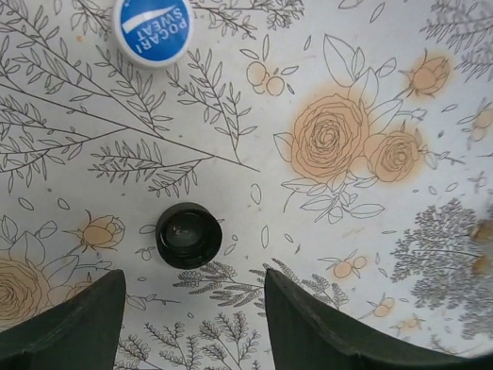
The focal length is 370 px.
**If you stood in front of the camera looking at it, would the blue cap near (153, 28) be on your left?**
No.

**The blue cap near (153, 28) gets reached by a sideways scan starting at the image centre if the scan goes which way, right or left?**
Left.

